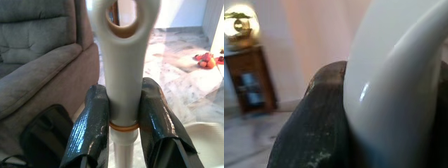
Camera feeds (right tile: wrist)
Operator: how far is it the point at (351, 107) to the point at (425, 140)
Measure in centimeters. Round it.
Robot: About 2 cm
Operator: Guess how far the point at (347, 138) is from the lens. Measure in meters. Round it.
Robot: About 0.06 m
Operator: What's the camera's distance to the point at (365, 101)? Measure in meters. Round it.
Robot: About 0.06 m
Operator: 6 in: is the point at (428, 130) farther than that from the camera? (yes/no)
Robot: No
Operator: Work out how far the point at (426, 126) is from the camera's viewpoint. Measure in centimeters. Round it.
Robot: About 6 cm
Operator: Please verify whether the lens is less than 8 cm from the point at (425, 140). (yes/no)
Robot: Yes
